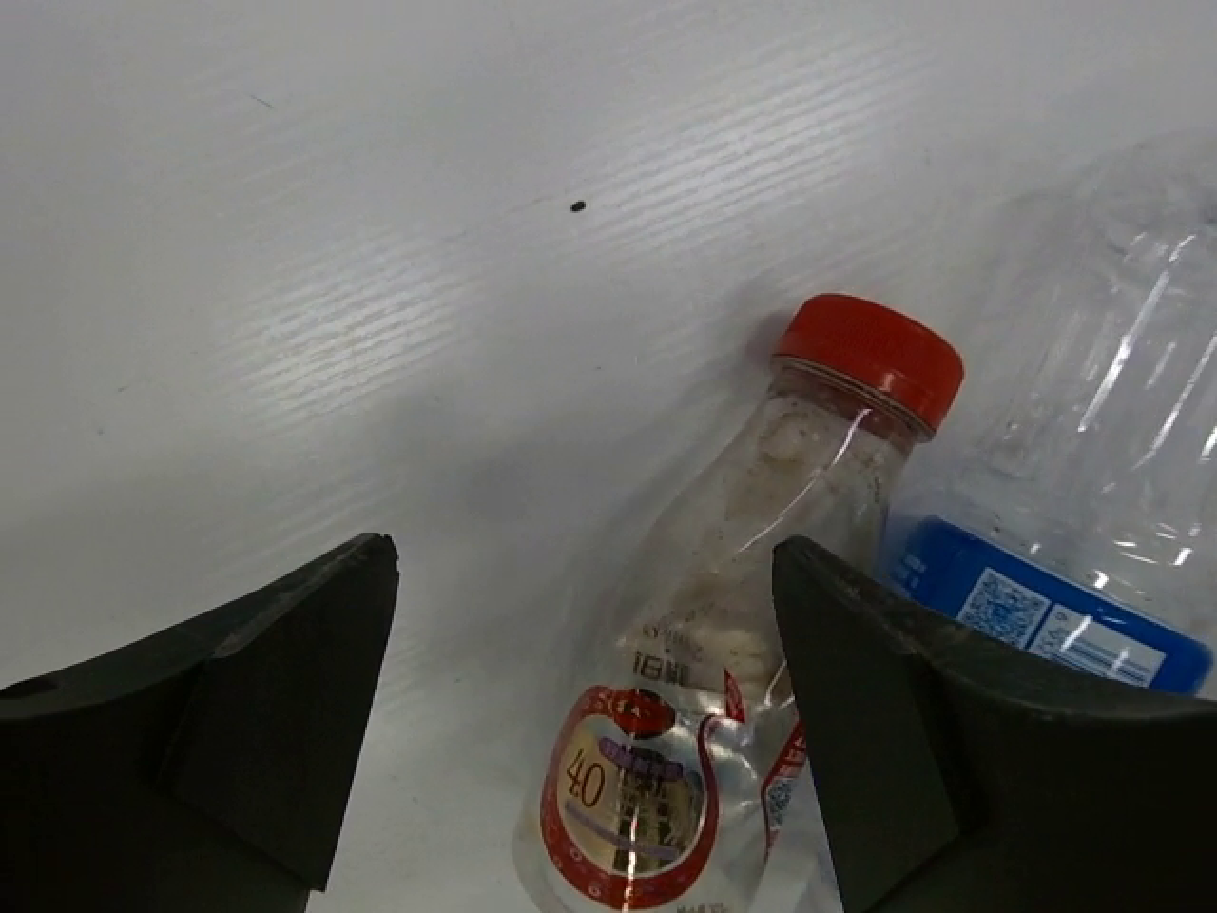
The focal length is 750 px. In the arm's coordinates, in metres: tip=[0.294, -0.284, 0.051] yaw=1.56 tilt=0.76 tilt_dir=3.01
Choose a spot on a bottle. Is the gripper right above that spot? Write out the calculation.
Bottle: at (656, 807)
Going straight down, the gripper lands at: (573, 509)
Error right in the image: about 0.014 m
Error up in the image: about -0.052 m
Image right, in the arm's axes = (cos(yaw), sin(yaw)) = (cos(1.56), sin(1.56)) = (0.011, 1.000)
Image up, in the arm's axes = (-sin(yaw), cos(yaw)) = (-1.000, 0.011)
Move = error right * image right + error up * image up = 0.014 * (0.011, 1.000) + (-0.052) * (-1.000, 0.011) = (0.052, 0.013) m
New position = tip + move = (0.294, -0.284) + (0.052, 0.013) = (0.346, -0.271) m
Distance to move = sqrt(0.052^2 + 0.013^2) = 0.054 m
Lined up (within 0.02 m)? 0.054 >= 0.02, so no
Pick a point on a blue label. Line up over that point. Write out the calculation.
Blue label: at (947, 569)
Going straight down, the gripper lands at: (573, 509)
Error right in the image: about 0.080 m
Error up in the image: about -0.009 m
Image right, in the arm's axes = (cos(yaw), sin(yaw)) = (cos(1.56), sin(1.56)) = (0.011, 1.000)
Image up, in the arm's axes = (-sin(yaw), cos(yaw)) = (-1.000, 0.011)
Move = error right * image right + error up * image up = 0.080 * (0.011, 1.000) + (-0.009) * (-1.000, 0.011) = (0.010, 0.080) m
New position = tip + move = (0.294, -0.284) + (0.010, 0.080) = (0.304, -0.204) m
Distance to move = sqrt(0.010^2 + 0.080^2) = 0.081 m
Lined up before moving (within 0.02 m)? 0.081 >= 0.02, so no
